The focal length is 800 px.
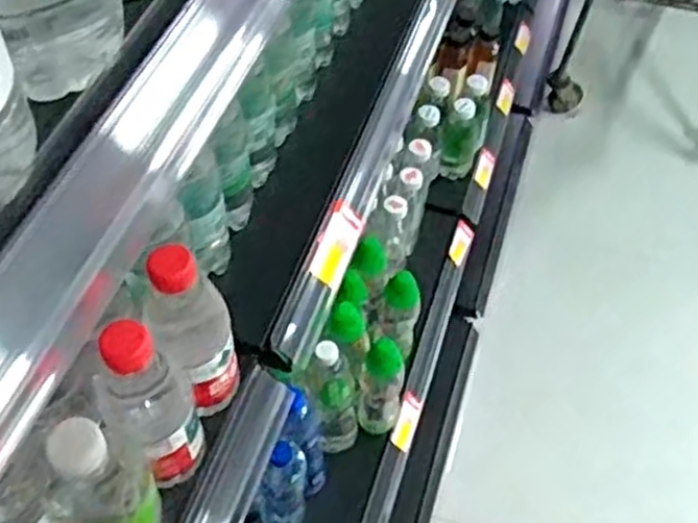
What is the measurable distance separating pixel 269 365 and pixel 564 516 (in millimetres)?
1536

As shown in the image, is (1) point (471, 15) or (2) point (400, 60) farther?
(1) point (471, 15)

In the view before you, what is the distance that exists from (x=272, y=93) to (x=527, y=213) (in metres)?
1.36

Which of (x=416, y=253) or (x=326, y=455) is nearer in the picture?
(x=326, y=455)

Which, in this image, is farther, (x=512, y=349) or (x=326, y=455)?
(x=512, y=349)

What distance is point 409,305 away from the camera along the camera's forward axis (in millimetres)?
1172

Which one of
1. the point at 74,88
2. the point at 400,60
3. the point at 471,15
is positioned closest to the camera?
the point at 74,88

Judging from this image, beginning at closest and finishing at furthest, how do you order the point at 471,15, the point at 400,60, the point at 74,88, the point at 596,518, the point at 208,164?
the point at 74,88 → the point at 208,164 → the point at 400,60 → the point at 471,15 → the point at 596,518

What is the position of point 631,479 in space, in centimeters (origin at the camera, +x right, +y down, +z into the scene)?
(70.1, 54.3, 200.7)

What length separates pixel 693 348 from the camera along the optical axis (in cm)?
199.4

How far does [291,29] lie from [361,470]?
70.6 cm

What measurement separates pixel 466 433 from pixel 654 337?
20.77 inches

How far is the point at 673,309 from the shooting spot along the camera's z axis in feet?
6.54

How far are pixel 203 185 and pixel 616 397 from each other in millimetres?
1646

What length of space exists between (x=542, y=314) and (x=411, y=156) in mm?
824

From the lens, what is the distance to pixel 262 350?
0.69 meters

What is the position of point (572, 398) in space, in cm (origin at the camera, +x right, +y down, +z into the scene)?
(56.4, 34.7, 203.9)

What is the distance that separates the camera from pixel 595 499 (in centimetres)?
200.4

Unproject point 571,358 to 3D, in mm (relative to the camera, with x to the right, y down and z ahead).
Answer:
(557, 245, 2022)

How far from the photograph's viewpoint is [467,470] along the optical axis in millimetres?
1982

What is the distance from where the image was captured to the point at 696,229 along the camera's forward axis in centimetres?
192.7

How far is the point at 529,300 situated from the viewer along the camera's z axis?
2.02 m

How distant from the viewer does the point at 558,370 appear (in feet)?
6.64
